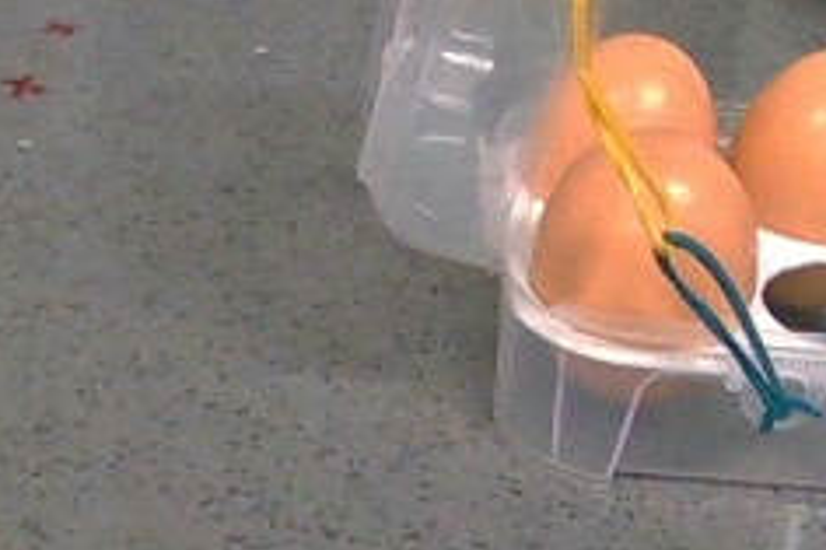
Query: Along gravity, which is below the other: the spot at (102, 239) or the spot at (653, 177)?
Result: Of the spot at (102, 239) and the spot at (653, 177), the spot at (102, 239) is lower.
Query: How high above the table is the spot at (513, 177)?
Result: Relative to the table, the height of the spot at (513, 177) is 4.2cm.
